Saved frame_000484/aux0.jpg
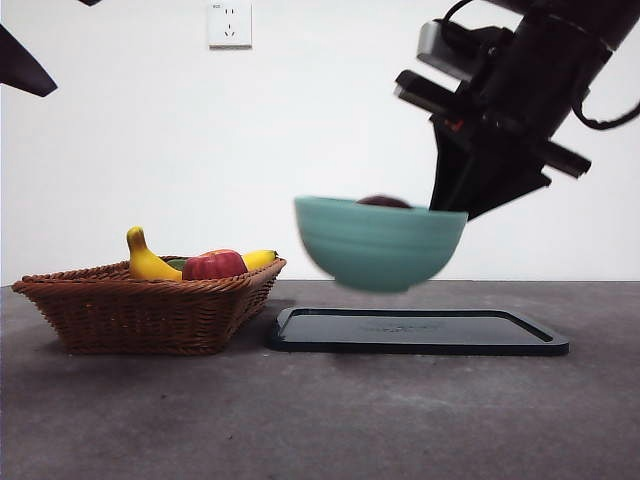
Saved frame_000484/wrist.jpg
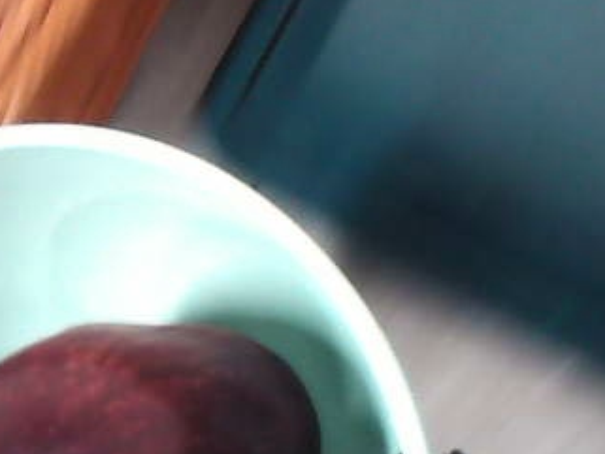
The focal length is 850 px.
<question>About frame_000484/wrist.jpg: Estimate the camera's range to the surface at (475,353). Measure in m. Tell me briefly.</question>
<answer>About 0.222 meters from the camera.</answer>
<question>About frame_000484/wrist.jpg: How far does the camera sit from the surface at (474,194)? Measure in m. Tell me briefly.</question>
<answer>Around 0.231 meters.</answer>
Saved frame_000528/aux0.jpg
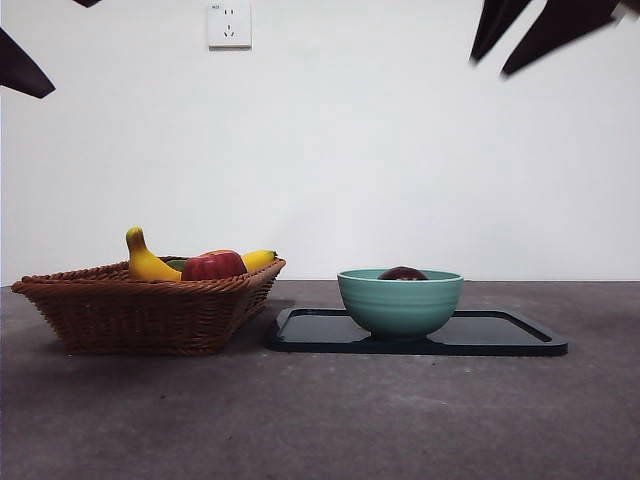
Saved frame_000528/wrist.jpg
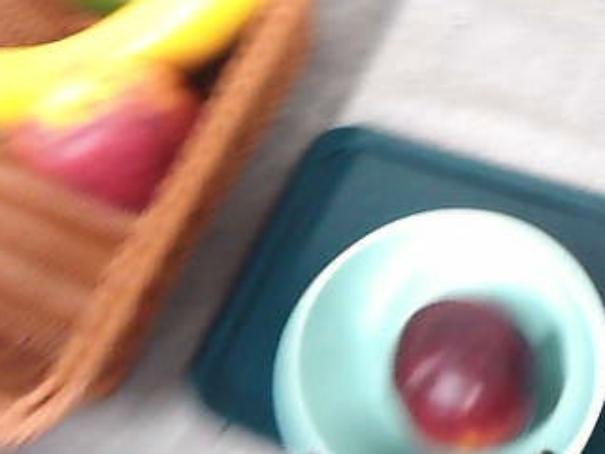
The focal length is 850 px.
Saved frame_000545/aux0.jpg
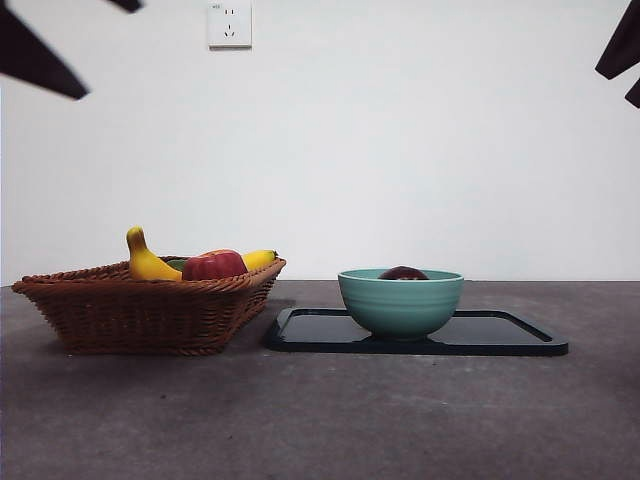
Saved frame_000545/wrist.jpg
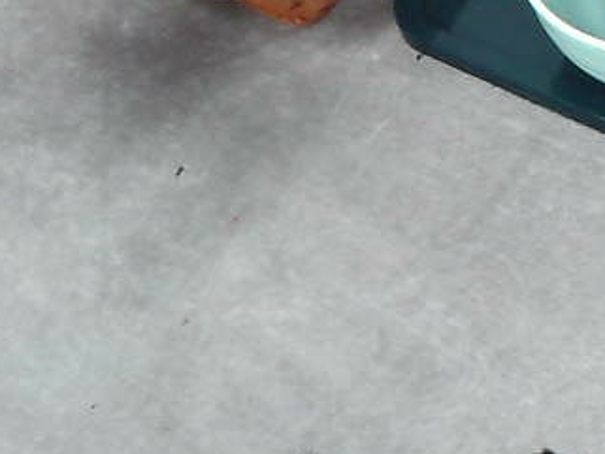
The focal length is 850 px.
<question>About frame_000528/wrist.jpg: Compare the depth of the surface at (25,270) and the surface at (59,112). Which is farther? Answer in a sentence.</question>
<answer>The farther one is the surface at (25,270).</answer>
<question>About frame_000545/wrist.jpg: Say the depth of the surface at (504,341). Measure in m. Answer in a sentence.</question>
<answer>I'd say 0.306 meters.</answer>
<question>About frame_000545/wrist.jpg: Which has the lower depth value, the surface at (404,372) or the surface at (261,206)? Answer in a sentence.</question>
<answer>The surface at (404,372) sits closer.</answer>
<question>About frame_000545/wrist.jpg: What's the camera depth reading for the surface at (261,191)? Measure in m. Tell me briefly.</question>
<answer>Depth: 0.383 meters.</answer>
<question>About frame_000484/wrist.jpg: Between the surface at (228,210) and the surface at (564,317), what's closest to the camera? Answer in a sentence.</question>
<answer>The surface at (228,210) is nearer the lens.</answer>
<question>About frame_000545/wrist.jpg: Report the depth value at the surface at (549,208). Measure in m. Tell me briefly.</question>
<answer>Around 0.325 meters.</answer>
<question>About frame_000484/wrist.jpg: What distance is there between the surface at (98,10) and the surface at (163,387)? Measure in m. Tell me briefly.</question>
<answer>Best guess: 0.159 meters.</answer>
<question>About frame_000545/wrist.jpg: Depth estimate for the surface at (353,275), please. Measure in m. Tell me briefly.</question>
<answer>About 0.344 meters from the camera.</answer>
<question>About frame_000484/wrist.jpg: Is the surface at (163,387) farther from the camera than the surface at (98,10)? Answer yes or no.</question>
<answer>No</answer>
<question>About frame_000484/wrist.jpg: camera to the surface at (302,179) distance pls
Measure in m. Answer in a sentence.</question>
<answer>That's 0.252 meters.</answer>
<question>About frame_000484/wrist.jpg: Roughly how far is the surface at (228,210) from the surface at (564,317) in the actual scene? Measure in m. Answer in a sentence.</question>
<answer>It's about 0.118 meters.</answer>
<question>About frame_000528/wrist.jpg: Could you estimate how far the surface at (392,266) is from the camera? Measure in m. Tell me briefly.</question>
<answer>Depth: 0.348 meters.</answer>
